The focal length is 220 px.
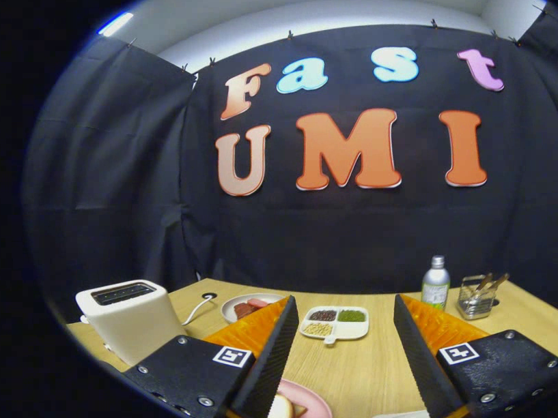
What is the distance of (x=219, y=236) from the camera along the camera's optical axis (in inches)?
41.92

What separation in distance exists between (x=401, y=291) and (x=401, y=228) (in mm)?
260

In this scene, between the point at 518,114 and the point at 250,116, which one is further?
the point at 250,116

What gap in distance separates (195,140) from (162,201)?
0.409 meters

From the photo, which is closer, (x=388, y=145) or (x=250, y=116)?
(x=388, y=145)

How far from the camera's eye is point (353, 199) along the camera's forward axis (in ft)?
2.364

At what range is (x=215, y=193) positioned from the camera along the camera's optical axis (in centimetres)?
104.9

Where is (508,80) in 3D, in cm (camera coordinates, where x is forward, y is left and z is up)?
(39.7, -89.9, 66.9)

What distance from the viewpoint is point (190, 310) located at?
0.560m

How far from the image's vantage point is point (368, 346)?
1.088ft

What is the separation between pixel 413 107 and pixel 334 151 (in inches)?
13.96

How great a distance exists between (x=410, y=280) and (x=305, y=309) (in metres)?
0.377

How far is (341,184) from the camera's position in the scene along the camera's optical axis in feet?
2.432

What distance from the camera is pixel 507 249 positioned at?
0.456 m

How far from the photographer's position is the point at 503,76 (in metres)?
0.409

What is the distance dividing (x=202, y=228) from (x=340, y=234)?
713 millimetres

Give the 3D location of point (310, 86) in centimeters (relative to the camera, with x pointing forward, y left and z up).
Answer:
(81.6, -9.3, 59.1)

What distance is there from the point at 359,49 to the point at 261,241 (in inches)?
42.16

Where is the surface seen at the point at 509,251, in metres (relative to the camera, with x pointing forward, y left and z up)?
(0.450, -0.772, -0.182)

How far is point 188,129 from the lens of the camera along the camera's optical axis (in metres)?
1.179

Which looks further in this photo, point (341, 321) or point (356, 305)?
point (356, 305)
